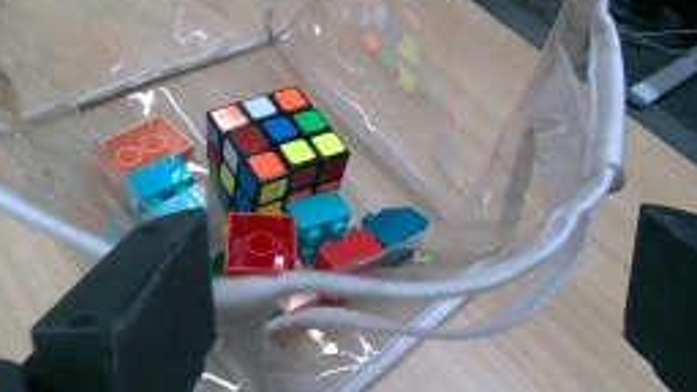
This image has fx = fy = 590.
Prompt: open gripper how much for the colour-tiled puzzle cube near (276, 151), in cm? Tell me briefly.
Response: About 6.8 centimeters, judging by the image.

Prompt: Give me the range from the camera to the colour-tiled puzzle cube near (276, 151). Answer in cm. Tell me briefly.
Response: Around 30.1 centimeters.

